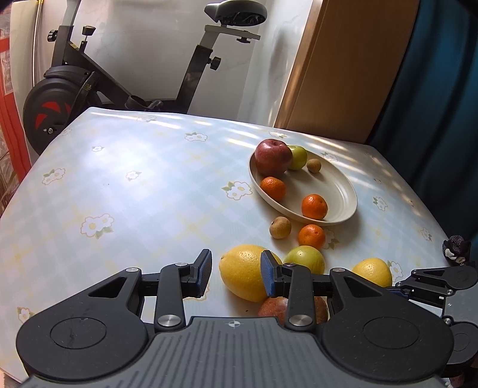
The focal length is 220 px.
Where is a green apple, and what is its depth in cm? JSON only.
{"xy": [299, 154], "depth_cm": 38.3}
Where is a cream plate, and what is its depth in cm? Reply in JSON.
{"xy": [329, 182], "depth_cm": 40.2}
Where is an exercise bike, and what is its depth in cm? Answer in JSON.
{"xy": [70, 87], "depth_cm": 61.9}
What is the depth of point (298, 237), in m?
0.283
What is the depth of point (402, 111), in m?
0.538
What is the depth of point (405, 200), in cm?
44.9
